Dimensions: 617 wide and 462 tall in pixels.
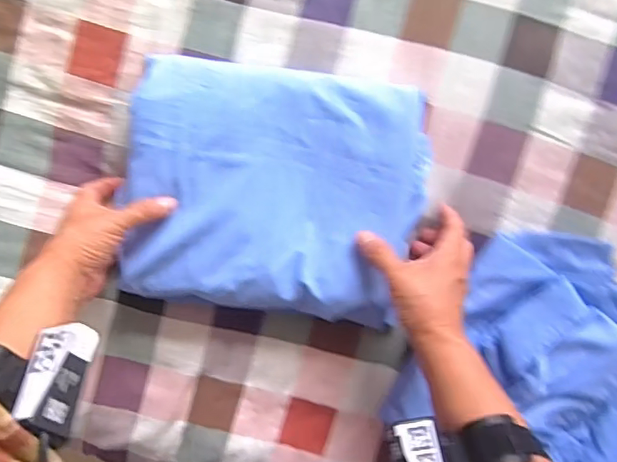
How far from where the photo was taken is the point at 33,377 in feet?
1.01

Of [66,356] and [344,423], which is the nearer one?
[66,356]

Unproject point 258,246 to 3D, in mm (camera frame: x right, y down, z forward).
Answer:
(-45, 14, 473)

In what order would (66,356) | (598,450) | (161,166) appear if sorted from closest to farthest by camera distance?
(66,356) → (161,166) → (598,450)

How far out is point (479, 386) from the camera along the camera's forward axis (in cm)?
38.7

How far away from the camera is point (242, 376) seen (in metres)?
0.53

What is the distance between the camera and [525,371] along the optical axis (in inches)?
19.21

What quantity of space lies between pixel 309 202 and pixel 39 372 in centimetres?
25.7

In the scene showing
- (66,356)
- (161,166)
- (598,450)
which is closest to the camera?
(66,356)

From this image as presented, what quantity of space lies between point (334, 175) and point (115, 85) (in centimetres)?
22.4

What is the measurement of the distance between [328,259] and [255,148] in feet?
0.39

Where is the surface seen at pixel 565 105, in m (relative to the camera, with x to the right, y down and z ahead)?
(0.241, -0.118, 0.494)

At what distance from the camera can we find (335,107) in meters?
0.47

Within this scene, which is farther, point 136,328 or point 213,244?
point 136,328

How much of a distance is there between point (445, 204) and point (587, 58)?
0.605 feet

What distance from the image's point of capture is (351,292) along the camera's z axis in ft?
1.56

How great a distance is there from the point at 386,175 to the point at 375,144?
30mm

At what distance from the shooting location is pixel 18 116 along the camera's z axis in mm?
499

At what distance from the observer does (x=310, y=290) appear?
47.5 centimetres

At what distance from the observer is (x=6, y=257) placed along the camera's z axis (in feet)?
1.66

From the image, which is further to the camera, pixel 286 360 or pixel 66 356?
pixel 286 360

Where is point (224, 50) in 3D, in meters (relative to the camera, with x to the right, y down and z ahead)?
(-0.079, -0.170, 0.494)

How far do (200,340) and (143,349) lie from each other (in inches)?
2.34
